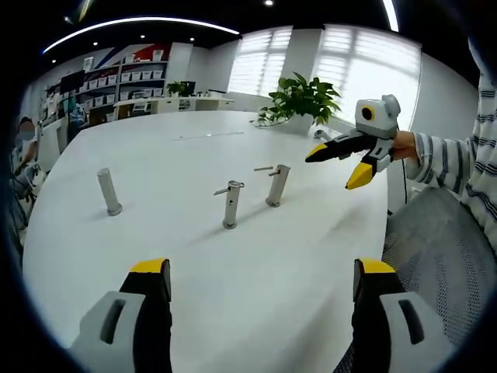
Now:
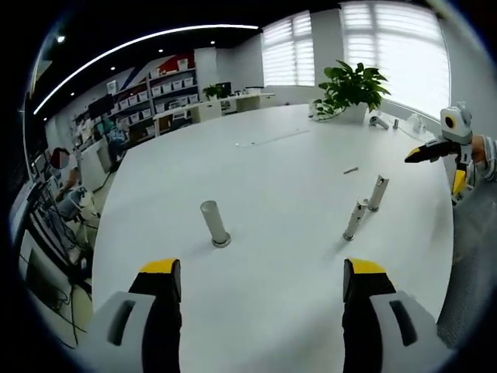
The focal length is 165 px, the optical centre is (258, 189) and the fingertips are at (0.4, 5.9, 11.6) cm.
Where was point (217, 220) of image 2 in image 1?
[111, 190]
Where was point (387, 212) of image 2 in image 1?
[289, 208]
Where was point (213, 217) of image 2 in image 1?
[107, 186]
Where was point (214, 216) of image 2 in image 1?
[108, 186]
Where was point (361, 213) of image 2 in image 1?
[232, 195]
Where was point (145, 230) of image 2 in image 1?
[67, 198]
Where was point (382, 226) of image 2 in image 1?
[278, 221]
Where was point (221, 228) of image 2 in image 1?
[114, 198]
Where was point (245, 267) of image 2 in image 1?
[123, 235]
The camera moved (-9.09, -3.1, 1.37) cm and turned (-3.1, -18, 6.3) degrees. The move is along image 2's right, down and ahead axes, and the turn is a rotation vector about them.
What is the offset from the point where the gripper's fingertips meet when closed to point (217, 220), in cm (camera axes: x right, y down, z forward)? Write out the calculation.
Match in image 1: (111, 190)
Lens distortion: too large to triangulate
Depth: about 18.5 cm
Right of the camera = (x - centre x) * depth / focal length = (217 - 258) * 18.5 / 165 = -4.6 cm
Down from the camera = (y - centre y) * depth / focal length = (220 - 189) * 18.5 / 165 = 3.5 cm
Offset = (right, down, depth) - fingertips = (-4.6, 3.5, 18.5) - (0.4, 5.9, 11.6) = (-5.0, -2.4, 6.9) cm
Would the fingertips close on that exact spot? no
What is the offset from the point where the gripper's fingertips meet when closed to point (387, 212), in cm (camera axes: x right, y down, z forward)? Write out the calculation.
Match in image 1: (289, 208)
Lens distortion: too large to triangulate
Depth: about 22.2 cm
Right of the camera: about 22.8 cm
Down from the camera: about 4.0 cm
Offset = (right, down, depth) - fingertips = (22.8, 4.0, 22.2) - (0.4, 5.9, 11.6) = (22.4, -1.9, 10.6) cm
Would the fingertips close on that exact spot? no
